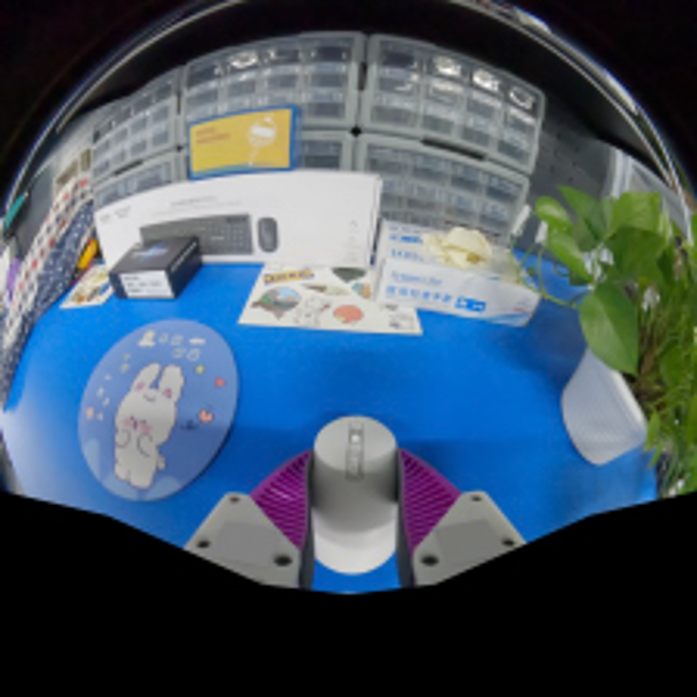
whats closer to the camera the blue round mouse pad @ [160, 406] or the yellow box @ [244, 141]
the blue round mouse pad
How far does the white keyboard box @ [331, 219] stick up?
about 134 millimeters
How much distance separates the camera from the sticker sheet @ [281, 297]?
about 325 millimeters
